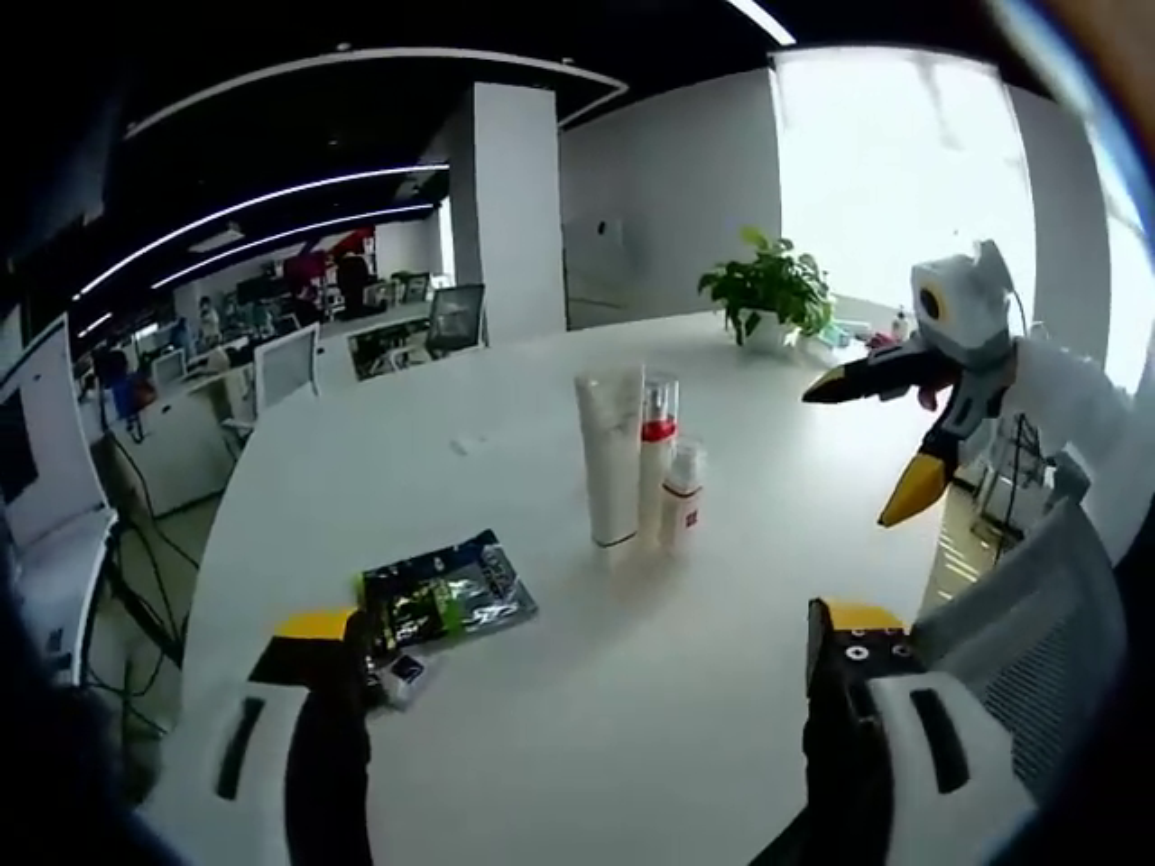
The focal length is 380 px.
If I put my fingers on the left side of the green packet at <452, 594>, from the camera's view, are they between the green packet at <452, 594> and the small bottle at <688, 468>?
no

Which of the green packet at <452, 594> or the white tube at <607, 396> would a wiper moving downward from the image's top border reach sooner?
the white tube

